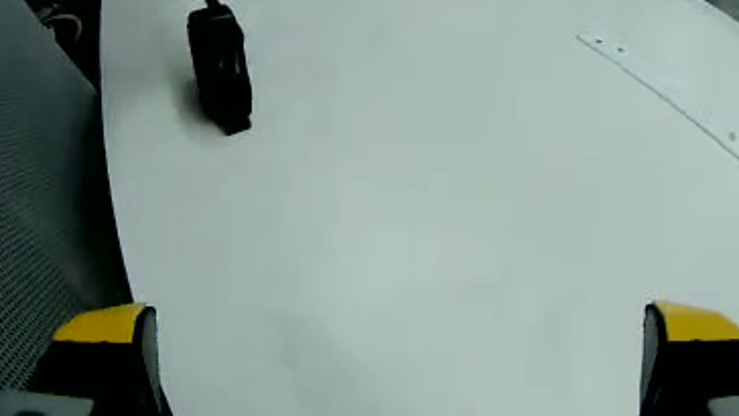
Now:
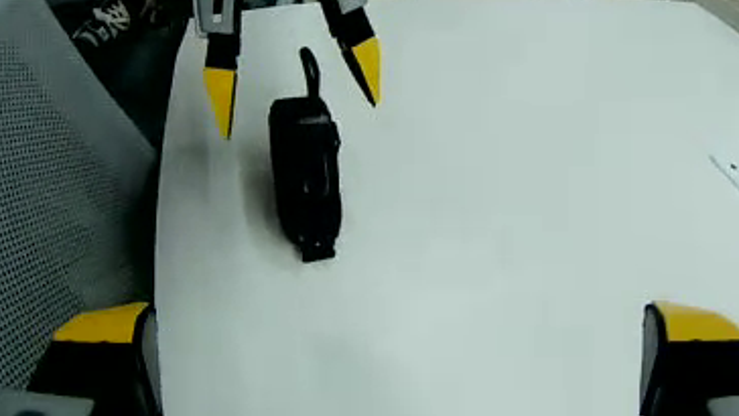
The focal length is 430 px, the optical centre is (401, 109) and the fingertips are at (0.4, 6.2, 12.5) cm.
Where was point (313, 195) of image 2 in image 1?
[227, 72]
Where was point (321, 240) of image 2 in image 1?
[237, 116]
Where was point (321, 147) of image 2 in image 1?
[229, 36]
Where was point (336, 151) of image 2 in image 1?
[241, 41]
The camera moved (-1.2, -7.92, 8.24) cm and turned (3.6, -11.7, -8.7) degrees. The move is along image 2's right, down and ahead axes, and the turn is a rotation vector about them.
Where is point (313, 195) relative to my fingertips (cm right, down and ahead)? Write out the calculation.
In image 1: (227, 72)
Lens distortion: small
With the camera's turn undone = (227, 72) rotated by (-3.6, 11.7, 8.7) degrees = (328, 83)
Shift in y = 83 - 195 = -112 px
Pixels from centre = 83 - 109 = -26 px
Depth = (focal length × move down - pixels from centre × move ahead) / shift = (430 × (-7.92) - (-26) × 8.24) / (-112) = (-3405.6 - (-214.24)) / (-112) = -3191.36 / (-112) = 28.5 cm
Right of the camera ≈ -6.0 cm
Down from the camera ≈ 5.9 cm
From the fingertips = (right, down, depth) - fingertips = (-6.0, 5.9, 28.5) - (0.4, 6.2, 12.5) = (-6.4, -0.3, 16.0) cm
Between the fingers? no
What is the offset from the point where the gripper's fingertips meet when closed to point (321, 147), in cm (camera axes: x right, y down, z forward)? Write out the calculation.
In image 1: (229, 36)
Lens distortion: too large to triangulate
Depth by eye ≈ 27.8 cm
Right of the camera = (x - centre x) × depth / focal length = (321 - 401) × 27.8 / 430 = -5.2 cm
Down from the camera = (y - centre y) × depth / focal length = (147 - 109) × 27.8 / 430 = 2.5 cm
From the fingertips = (right, down, depth) - fingertips = (-5.2, 2.5, 27.8) - (0.4, 6.2, 12.5) = (-5.6, -3.7, 15.3) cm
Between the fingers? no
